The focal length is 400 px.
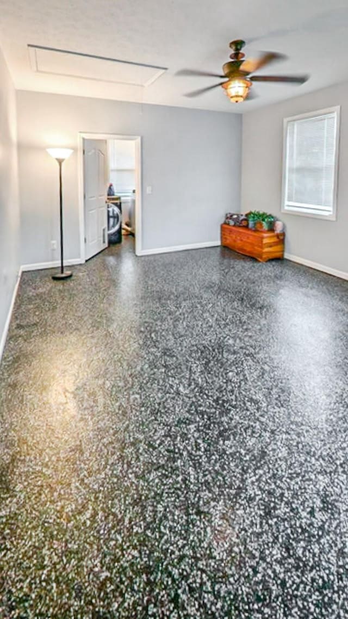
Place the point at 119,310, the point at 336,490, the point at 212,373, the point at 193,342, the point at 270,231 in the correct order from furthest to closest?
the point at 270,231
the point at 119,310
the point at 193,342
the point at 212,373
the point at 336,490

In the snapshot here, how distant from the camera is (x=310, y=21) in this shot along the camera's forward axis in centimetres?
316

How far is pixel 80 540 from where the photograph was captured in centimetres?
151

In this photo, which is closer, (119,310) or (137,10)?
(137,10)

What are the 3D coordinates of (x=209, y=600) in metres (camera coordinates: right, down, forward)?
(0.11, 0.93, 1.29)

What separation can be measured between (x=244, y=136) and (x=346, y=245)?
3.10 metres

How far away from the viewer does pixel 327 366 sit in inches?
117

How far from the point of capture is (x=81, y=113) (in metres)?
5.79

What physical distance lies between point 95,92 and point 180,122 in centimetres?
167

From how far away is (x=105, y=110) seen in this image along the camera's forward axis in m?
5.94

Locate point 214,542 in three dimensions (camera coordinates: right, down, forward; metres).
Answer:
(0.15, 0.87, 1.51)

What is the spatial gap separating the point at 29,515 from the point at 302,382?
187 cm

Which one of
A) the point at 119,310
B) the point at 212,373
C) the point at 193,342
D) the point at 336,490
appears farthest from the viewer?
the point at 119,310

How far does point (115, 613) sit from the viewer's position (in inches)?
49.0

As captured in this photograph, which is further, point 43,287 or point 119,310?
point 43,287

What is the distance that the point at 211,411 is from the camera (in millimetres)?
2389

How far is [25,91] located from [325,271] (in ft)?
15.7

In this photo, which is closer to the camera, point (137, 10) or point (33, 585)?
point (33, 585)

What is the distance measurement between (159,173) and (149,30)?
3411 mm

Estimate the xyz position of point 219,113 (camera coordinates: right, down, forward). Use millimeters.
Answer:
(787, -3399, 6965)

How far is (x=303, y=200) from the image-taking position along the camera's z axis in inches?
239

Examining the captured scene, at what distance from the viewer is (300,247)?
6230 millimetres

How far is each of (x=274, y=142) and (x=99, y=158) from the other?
9.72 feet
